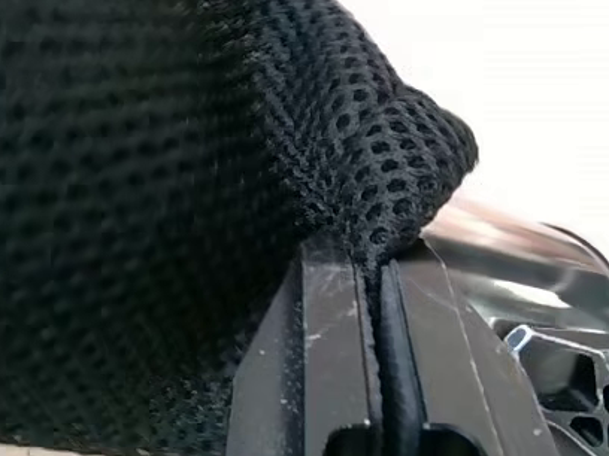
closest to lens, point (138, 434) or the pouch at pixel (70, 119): The pouch at pixel (70, 119).
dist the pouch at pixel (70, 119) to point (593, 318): 0.096 metres.
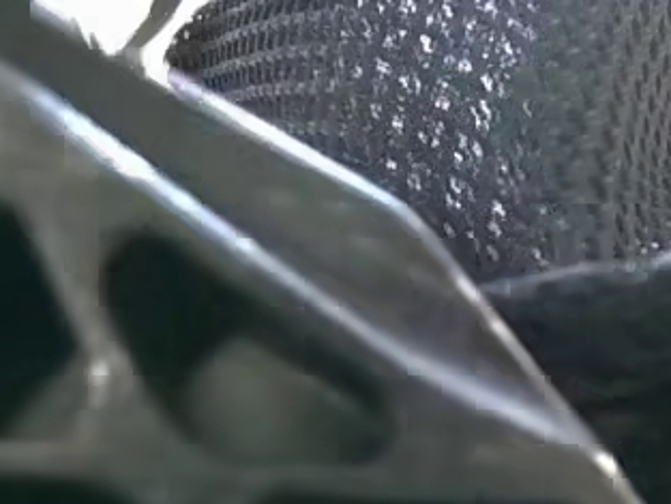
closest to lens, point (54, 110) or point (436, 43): Point (54, 110).
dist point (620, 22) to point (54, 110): 0.109 metres.
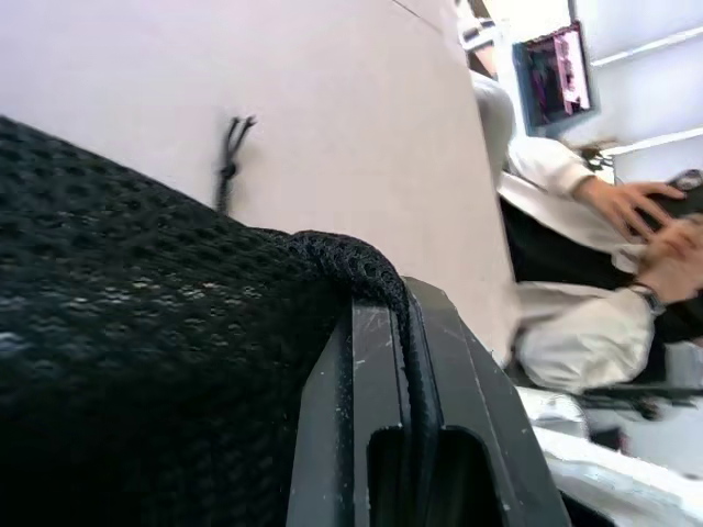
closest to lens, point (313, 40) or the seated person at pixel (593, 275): Point (313, 40).
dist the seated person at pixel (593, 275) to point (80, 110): 0.906 metres.
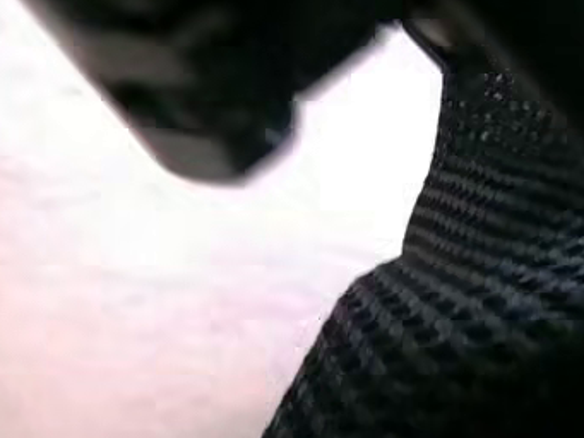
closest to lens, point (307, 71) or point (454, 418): Point (454, 418).
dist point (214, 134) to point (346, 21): 0.022 metres.
